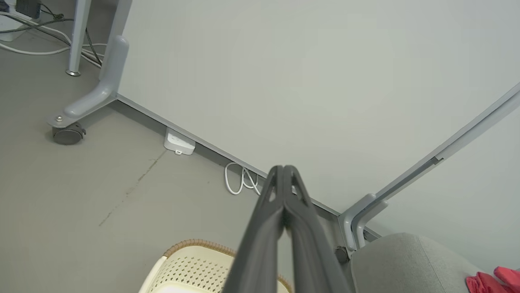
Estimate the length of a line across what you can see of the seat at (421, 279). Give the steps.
Physical size ≈ 28.0 cm
Endpoints: (352, 279), (465, 279)
Apparent size = 465 - 352 = 113 px
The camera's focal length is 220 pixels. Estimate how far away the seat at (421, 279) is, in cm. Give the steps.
Depth = focal length · physical size / apparent size = 220 · 28.0 / 113 = 54.5 cm
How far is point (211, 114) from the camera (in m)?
0.69
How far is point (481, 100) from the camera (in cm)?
64.8
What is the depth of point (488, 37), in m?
0.55
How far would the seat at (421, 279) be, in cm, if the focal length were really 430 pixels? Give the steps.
Depth = focal length · physical size / apparent size = 430 · 28.0 / 113 = 106.5 cm
